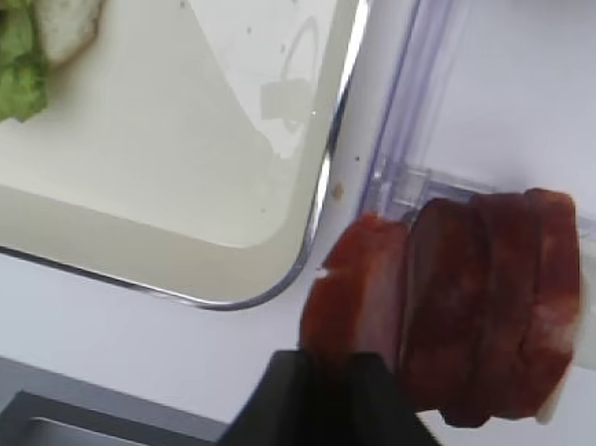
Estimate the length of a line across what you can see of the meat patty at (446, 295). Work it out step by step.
True size ≈ 5.4 cm
Edges: (438, 408), (453, 202)
Apparent size = √((453 - 438)² + (408 - 202)²) = 207 px
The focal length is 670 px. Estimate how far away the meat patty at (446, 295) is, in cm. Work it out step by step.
Distance = focal length · true size / apparent size = 670 · 5.4 / 207 = 17.5 cm
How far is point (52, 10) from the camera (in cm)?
18.5
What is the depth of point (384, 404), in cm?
9.7
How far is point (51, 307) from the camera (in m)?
0.242
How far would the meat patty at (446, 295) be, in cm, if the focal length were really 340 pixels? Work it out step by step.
Distance = focal length · true size / apparent size = 340 · 5.4 / 207 = 8.9 cm
